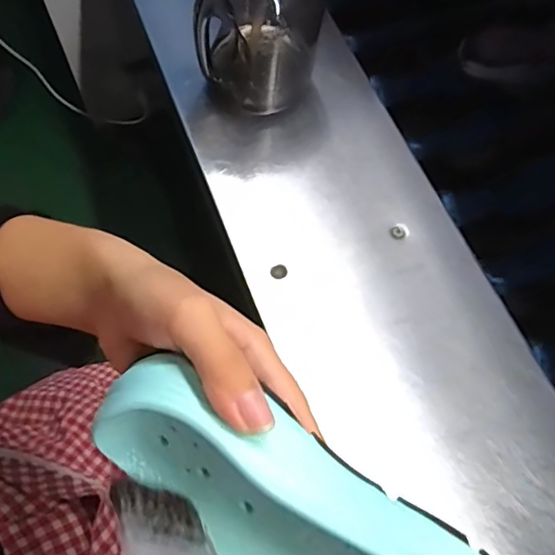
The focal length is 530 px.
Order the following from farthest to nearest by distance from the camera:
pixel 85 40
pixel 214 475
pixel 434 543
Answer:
pixel 85 40 > pixel 214 475 > pixel 434 543

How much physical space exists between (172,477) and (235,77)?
528 mm

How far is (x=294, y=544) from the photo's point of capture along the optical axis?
0.235 meters

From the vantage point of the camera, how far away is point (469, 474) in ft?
1.689

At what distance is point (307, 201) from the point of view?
24.05 inches

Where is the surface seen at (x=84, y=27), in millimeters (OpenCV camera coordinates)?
(-412, -534, 1077)

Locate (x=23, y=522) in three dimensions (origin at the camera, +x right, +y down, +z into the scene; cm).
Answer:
(-16.9, 16.2, 34.7)

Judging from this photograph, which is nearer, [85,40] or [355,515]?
[355,515]

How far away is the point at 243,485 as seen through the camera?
234 millimetres

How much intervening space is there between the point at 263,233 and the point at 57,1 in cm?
79.6

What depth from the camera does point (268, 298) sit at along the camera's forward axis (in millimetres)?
563

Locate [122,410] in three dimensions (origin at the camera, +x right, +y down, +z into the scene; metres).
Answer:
(-0.061, 0.052, 0.208)

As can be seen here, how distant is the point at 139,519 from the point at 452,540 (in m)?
0.122

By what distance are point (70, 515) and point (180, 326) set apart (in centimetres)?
23.5

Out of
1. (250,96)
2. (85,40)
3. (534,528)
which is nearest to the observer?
(534,528)

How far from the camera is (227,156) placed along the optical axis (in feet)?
2.030

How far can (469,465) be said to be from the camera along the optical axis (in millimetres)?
516

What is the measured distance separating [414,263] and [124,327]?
0.395m

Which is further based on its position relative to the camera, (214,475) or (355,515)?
(214,475)

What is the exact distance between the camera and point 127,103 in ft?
4.085

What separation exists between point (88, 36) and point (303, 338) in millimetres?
909

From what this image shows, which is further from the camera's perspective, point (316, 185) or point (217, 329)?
point (316, 185)

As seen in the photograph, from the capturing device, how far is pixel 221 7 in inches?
21.01
